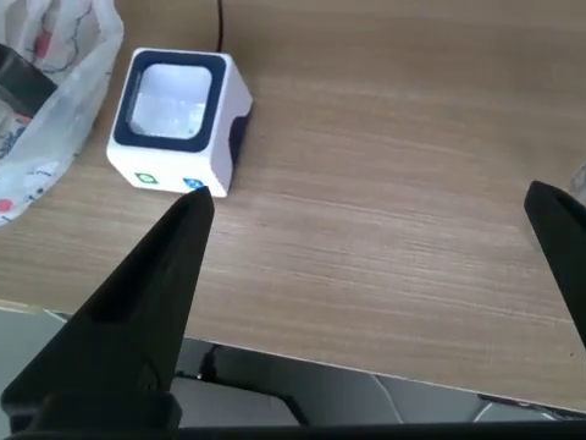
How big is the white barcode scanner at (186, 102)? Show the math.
Physical size ~ 12.7 cm
Opposite edges: (162, 190), (200, 52)
Apparent size = sqrt((200 - 162)**2 + (190 - 52)**2) = 143 px
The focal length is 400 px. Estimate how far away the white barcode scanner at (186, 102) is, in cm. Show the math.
Depth = focal length * physical size / apparent size = 400 * 12.7 / 143 = 35.5 cm
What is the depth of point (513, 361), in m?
0.30
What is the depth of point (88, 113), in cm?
39.5
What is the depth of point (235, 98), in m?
0.36
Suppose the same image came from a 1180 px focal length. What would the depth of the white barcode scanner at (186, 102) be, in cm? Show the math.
Depth = focal length * physical size / apparent size = 1180 * 12.7 / 143 = 104.8 cm
